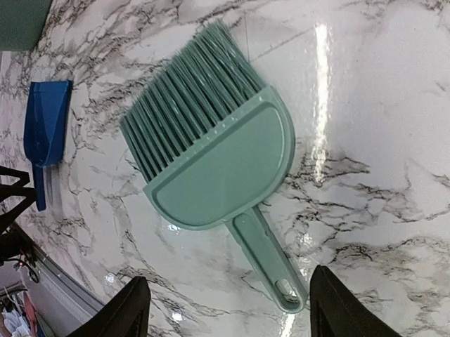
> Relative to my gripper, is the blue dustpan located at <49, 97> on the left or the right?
Left
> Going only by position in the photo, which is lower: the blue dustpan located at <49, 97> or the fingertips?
The fingertips
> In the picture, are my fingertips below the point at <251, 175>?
Yes
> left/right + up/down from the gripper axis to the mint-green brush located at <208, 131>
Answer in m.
Left: 0.007 m and up: 0.040 m
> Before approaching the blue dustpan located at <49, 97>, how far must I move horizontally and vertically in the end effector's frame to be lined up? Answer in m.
Left: 0.230 m and up: 0.056 m
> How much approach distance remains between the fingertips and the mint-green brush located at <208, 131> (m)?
Approx. 0.088 m
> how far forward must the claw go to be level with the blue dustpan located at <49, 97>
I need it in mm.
Approx. 219 mm
